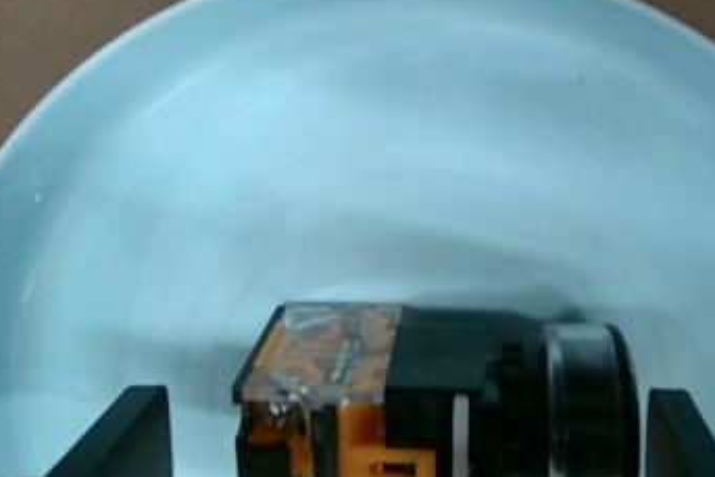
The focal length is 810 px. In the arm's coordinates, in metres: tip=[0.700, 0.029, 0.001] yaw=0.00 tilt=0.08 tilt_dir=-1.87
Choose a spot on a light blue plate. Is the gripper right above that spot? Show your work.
Light blue plate: at (413, 128)
Where the gripper would land: (408, 432)
Error right in the image ≈ 0.003 m
Error up in the image ≈ 0.064 m
Image right, in the arm's axes = (cos(yaw), sin(yaw)) = (cos(0.00), sin(0.00)) = (1.000, 0.000)
Image up, in the arm's axes = (-sin(yaw), cos(yaw)) = (0.000, 1.000)
Move = error right × image right + error up × image up = 0.003 × (1.000, 0.000) + 0.064 × (0.000, 1.000) = (0.003, 0.064) m
Target = tip + move = (0.700, 0.029) + (0.003, 0.064) = (0.703, 0.093) m
Distance to move = √(0.003² + 0.064²) = 0.064 m
Lined up (within 0.02 m)? 0.064 ≥ 0.02, so no
